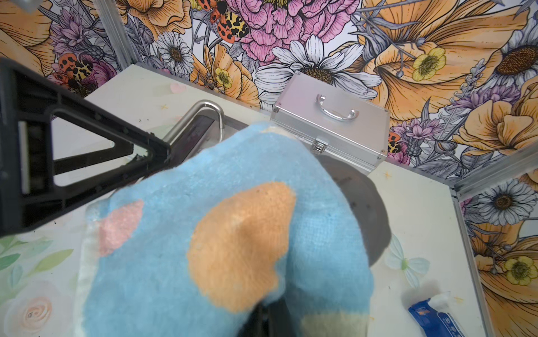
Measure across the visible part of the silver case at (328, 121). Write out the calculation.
Physical span ≈ 25.2 cm
Edges: (278, 99), (387, 148)
Apparent span = sqrt((387 - 278)^2 + (148 - 99)^2) = 120 px
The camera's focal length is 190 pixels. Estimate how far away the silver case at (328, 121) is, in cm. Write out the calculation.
Distance from the camera = focal length * physical span / apparent span = 190 * 25.2 / 120 = 39.9 cm
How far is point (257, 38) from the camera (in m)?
0.50
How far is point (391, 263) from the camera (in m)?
0.44
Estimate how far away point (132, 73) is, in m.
0.62
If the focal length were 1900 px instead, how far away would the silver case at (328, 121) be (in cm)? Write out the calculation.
Distance from the camera = focal length * physical span / apparent span = 1900 * 25.2 / 120 = 399.0 cm
